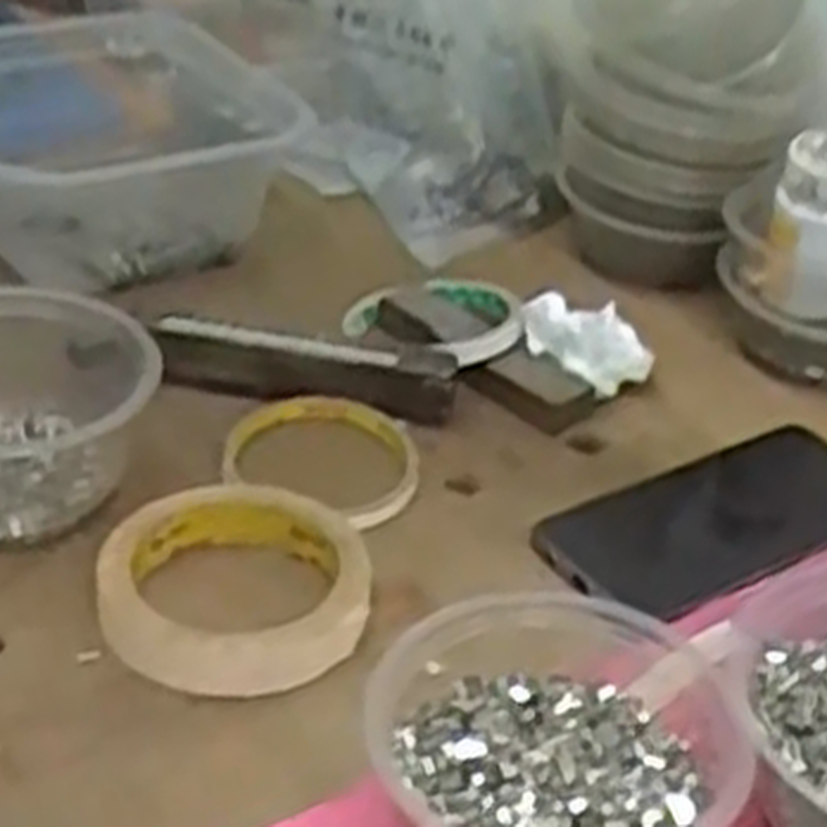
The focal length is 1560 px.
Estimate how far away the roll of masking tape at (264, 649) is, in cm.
59.2
